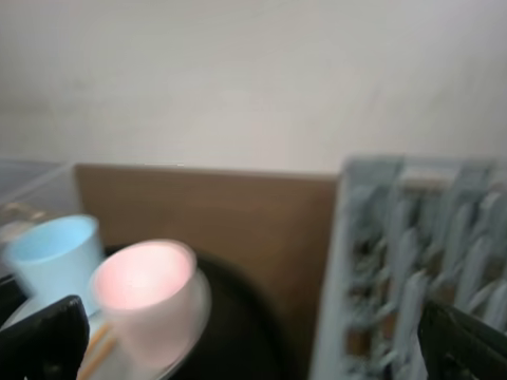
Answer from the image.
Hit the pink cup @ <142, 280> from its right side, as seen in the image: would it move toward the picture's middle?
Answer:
no
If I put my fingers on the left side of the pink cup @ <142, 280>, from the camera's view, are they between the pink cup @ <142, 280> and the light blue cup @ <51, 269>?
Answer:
yes
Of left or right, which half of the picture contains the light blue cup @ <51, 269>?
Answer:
left
